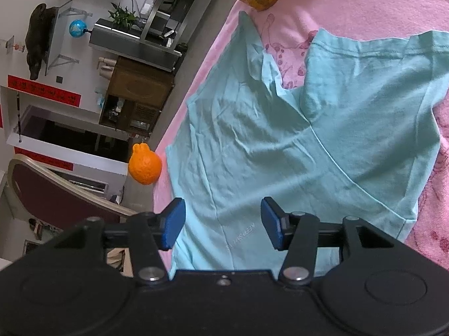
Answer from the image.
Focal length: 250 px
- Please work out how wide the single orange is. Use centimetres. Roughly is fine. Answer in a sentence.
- The real-world width of the single orange is close to 10 cm.
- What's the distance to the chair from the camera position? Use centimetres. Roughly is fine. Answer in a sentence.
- Along the camera's viewing axis, the chair is 58 cm out.
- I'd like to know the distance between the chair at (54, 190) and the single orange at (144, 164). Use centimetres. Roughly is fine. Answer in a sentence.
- As the crow flies, the chair to the single orange is 30 cm.
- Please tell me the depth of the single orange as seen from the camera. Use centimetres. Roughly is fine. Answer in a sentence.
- The camera is separated from the single orange by 63 cm.
